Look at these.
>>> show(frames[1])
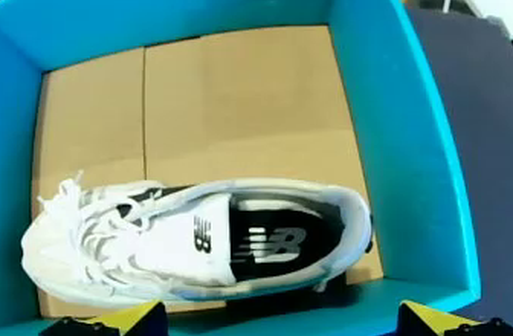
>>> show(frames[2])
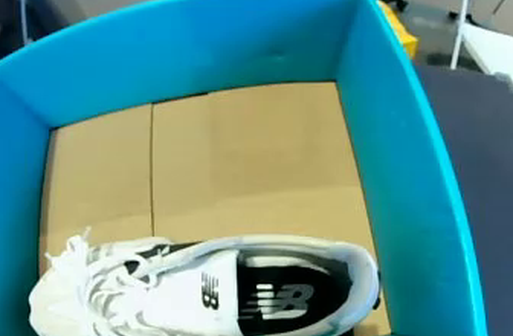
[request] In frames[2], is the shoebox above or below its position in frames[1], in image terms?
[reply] below
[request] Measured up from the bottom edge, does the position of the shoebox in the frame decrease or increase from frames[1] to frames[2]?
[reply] decrease
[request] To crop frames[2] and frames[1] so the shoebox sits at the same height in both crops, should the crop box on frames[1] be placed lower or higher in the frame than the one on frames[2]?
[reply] higher
